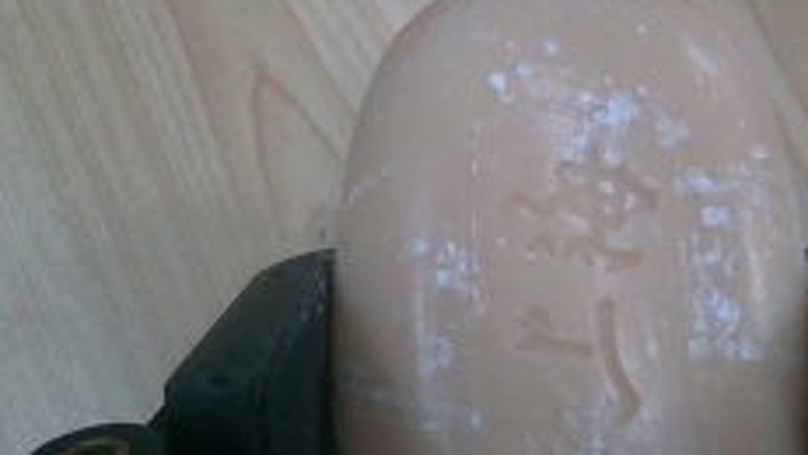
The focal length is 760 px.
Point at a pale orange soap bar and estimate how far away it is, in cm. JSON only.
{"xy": [571, 313], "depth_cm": 7.5}
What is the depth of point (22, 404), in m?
0.140
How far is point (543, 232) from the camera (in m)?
0.077
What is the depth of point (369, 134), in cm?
8.5
